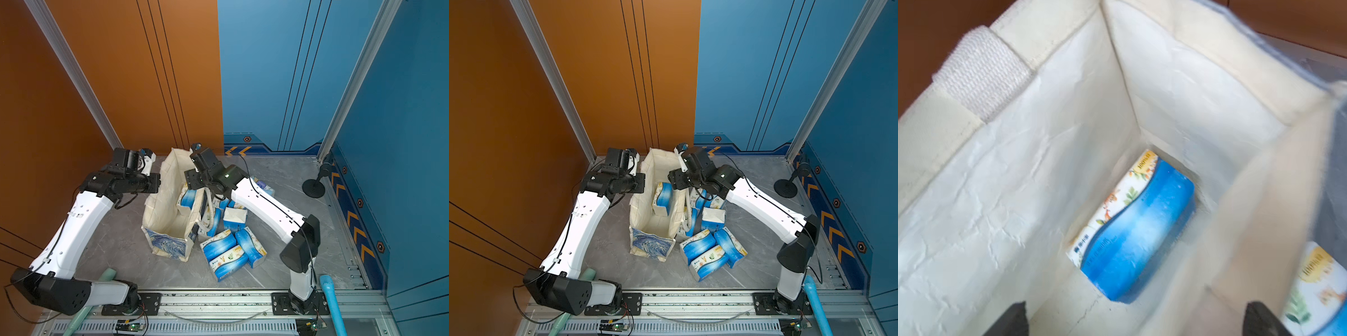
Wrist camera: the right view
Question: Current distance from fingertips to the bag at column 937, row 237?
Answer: 158mm

